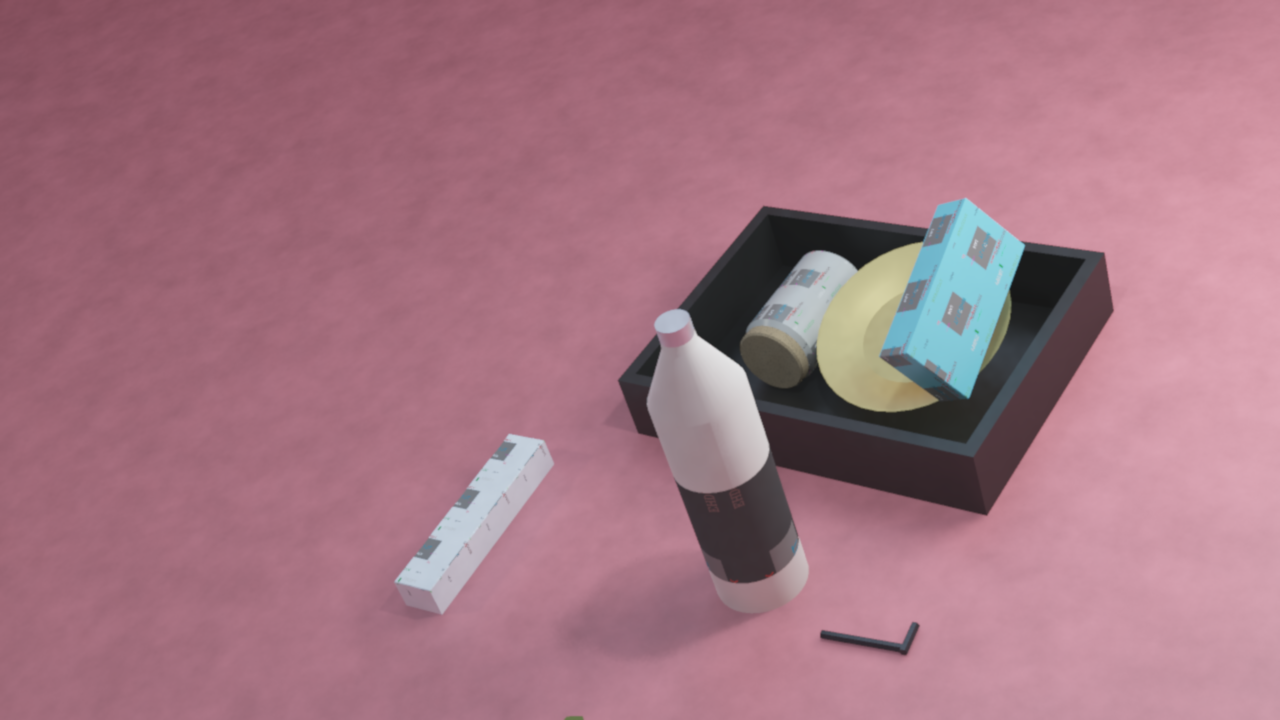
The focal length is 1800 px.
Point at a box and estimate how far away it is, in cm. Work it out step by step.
Pixel: (952, 301)
Edges: (920, 386), (986, 215)
Size in the image = √((986 − 920)² + (386 − 215)²) = 183 px
Real size ≈ 17.8 cm
Depth = focal length × real size / size in the image = 1800 × 17.8 / 183 = 175.1 cm
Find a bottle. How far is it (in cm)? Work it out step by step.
Pixel: (724, 470)
Edges: (673, 476), (768, 444)
Size in the image = √((768 − 673)² + (476 − 444)²) = 100 px
Real size ≈ 8.6 cm
Depth = focal length × real size / size in the image = 1800 × 8.6 / 100 = 154.8 cm
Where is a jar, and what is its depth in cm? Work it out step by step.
Pixel: (794, 320)
Edges: (758, 377), (846, 260)
Size in the image = √((846 − 758)² + (377 − 260)²) = 146 px
Real size ≈ 15.4 cm
Depth = focal length × real size / size in the image = 1800 × 15.4 / 146 = 189.9 cm
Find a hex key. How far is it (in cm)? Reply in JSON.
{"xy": [874, 642], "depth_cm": 155.9}
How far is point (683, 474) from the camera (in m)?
1.542
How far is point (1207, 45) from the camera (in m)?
2.125
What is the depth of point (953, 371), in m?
1.670
